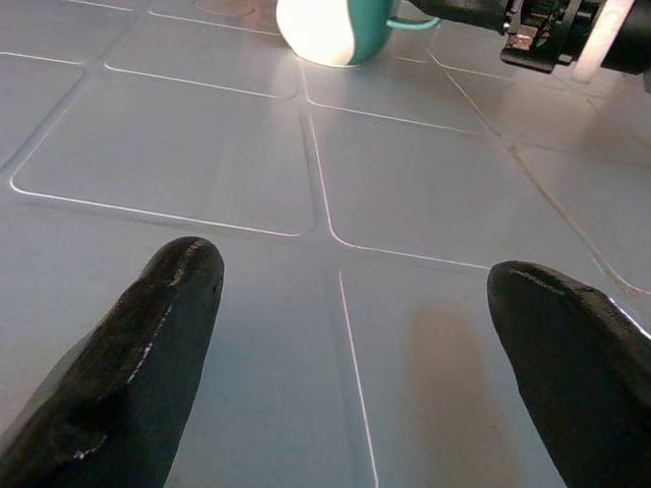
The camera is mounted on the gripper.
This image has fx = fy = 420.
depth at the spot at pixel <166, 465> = 7 centimetres
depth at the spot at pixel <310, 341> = 11 centimetres
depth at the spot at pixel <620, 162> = 26 centimetres
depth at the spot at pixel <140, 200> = 14 centimetres
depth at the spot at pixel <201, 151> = 17 centimetres
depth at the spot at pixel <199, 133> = 18 centimetres
